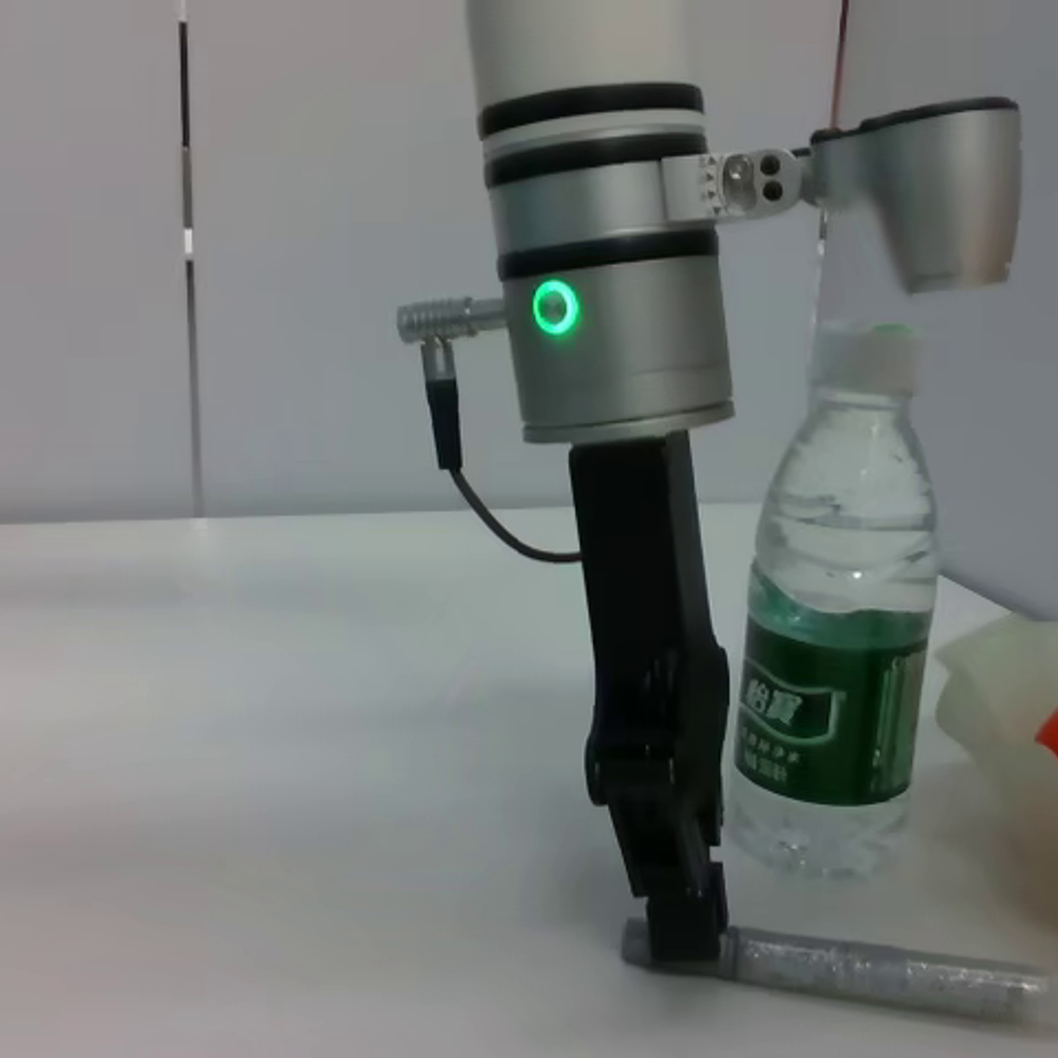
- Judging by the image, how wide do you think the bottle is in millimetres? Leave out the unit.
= 57
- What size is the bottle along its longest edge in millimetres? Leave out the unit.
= 174
